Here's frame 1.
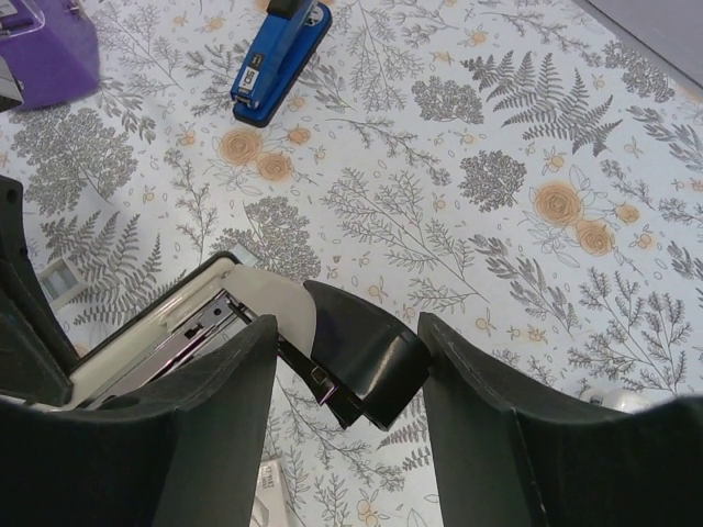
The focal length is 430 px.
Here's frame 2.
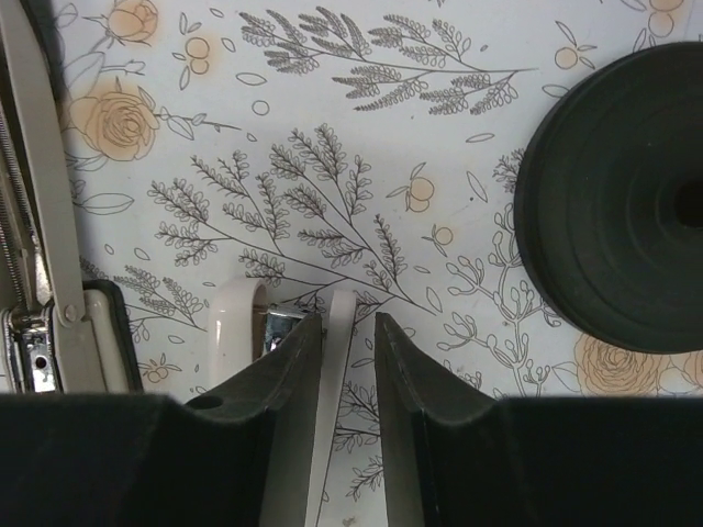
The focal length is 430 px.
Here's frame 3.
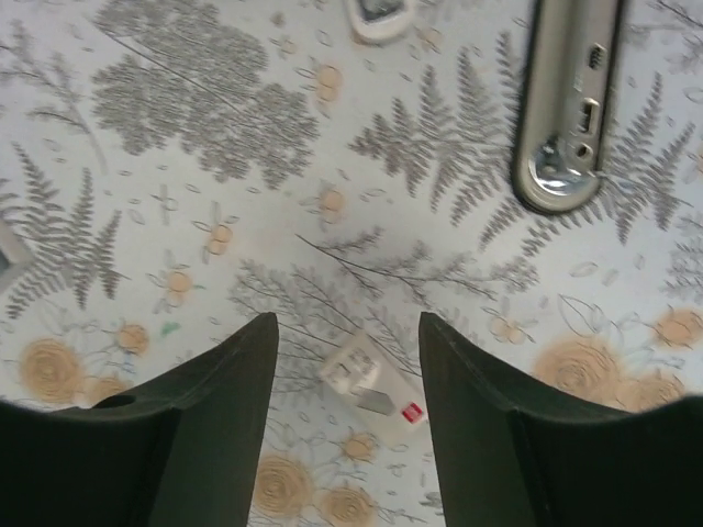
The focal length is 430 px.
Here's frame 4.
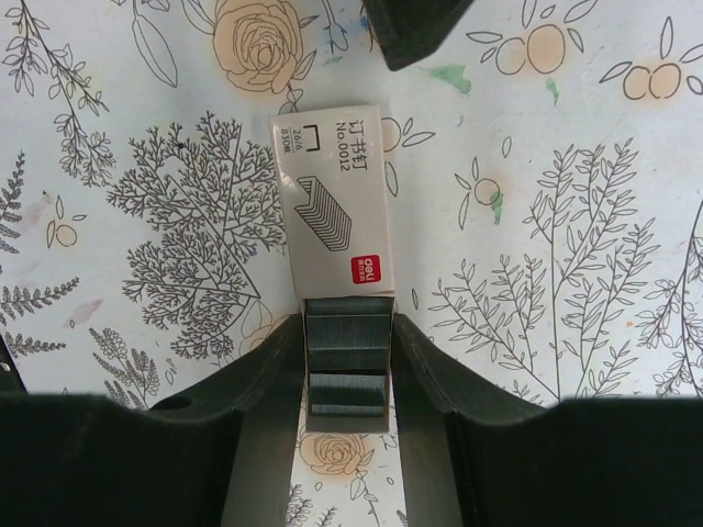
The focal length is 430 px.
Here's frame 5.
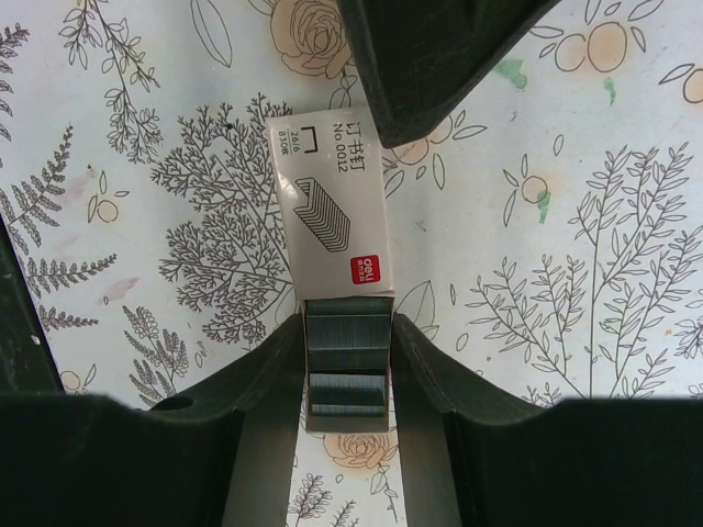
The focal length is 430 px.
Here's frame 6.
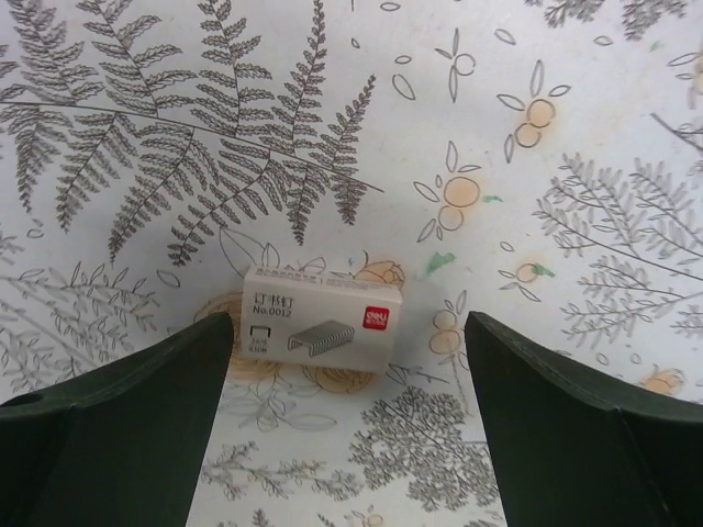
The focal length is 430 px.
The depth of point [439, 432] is 0.192 m.
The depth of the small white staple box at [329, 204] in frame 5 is 0.123 m.
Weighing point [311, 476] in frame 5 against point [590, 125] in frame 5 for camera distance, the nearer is point [590, 125] in frame 5.
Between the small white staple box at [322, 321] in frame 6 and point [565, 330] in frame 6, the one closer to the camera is the small white staple box at [322, 321] in frame 6.
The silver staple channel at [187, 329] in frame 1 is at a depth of 0.222 m.
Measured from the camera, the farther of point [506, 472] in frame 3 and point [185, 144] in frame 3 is point [185, 144] in frame 3.
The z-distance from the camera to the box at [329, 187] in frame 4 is 0.122 m.
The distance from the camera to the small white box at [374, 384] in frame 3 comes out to 0.213 m.
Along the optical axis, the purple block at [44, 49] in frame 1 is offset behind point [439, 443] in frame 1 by 0.268 m.
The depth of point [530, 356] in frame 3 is 0.219 m.
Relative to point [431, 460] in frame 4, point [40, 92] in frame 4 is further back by 0.057 m.
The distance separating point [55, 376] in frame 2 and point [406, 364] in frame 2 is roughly 0.124 m.
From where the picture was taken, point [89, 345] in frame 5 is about 0.162 m away.
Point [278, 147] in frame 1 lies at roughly 0.398 m from the camera.
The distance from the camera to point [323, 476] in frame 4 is 0.176 m.
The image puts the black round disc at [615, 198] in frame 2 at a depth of 0.153 m.
